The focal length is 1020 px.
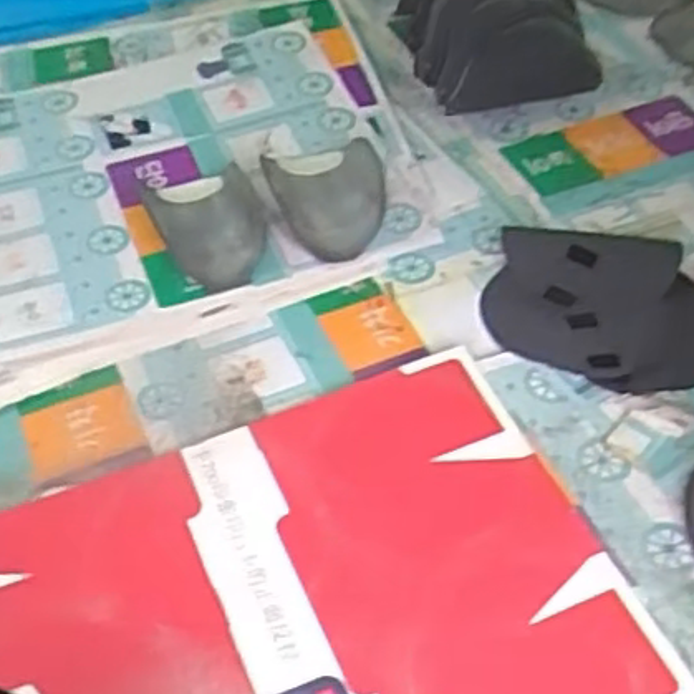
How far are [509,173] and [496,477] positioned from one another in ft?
1.32

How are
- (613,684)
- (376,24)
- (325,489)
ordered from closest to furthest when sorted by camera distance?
(613,684) < (325,489) < (376,24)

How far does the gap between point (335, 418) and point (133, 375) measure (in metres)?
0.18

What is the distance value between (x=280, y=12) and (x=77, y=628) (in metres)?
0.81

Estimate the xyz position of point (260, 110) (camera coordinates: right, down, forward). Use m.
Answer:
(-0.094, -0.257, 1.112)

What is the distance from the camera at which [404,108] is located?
1106 millimetres

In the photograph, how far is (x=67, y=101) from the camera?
1112mm

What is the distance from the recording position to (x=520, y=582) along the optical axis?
27.81 inches

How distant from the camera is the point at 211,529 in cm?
74.6

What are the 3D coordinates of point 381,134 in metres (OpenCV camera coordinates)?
(0.036, -0.222, 1.076)

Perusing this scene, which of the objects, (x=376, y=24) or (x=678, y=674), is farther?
(x=376, y=24)

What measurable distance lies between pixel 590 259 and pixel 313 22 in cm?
49.7

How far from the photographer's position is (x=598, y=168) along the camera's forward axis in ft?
3.46

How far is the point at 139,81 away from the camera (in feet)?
3.79

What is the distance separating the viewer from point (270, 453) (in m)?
0.79

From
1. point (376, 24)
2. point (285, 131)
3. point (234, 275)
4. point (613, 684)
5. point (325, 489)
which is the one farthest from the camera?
point (376, 24)

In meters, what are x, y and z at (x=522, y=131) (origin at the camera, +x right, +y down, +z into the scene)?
(0.186, -0.229, 1.097)

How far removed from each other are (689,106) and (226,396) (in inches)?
25.31

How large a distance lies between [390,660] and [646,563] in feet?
0.65

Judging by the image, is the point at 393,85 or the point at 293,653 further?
the point at 393,85

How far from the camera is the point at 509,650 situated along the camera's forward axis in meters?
0.68

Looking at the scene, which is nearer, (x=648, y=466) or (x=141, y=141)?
(x=648, y=466)

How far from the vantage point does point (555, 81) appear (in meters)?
1.10
